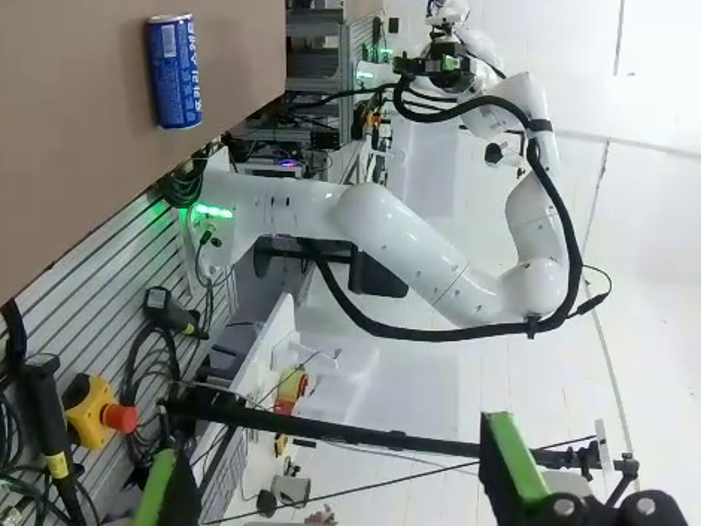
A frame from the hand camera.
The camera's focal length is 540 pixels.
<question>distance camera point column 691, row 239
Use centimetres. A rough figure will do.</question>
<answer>447cm.</answer>
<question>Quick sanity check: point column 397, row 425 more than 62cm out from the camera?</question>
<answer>Yep.</answer>
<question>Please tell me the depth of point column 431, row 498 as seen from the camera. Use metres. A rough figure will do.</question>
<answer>2.67m.</answer>
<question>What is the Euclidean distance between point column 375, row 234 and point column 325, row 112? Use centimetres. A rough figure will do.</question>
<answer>221cm.</answer>
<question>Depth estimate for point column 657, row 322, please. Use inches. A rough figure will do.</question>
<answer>163in.</answer>
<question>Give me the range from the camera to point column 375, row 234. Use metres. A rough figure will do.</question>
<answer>0.93m.</answer>
